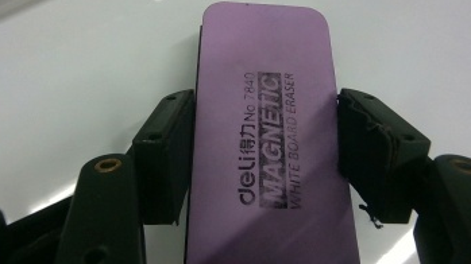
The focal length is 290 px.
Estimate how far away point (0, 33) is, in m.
0.14
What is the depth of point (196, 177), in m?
0.08
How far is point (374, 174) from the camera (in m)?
0.07
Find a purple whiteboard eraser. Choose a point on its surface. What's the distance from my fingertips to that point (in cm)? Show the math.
Where the fingertips would meet: at (263, 122), depth ~ 11.4 cm
Purple whiteboard eraser: at (271, 206), depth ~ 7.9 cm
Ahead = object depth - fingertip depth = 7.9 - 11.4 = -3.5 cm
Right of the fingertips ~ -0.1 cm
Down from the fingertips ~ 2.1 cm
Distance = sqrt(ahead**2 + right**2 + down**2) = sqrt((-3.5)**2 + (-0.1)**2 + 2.1**2) = 4.1 cm
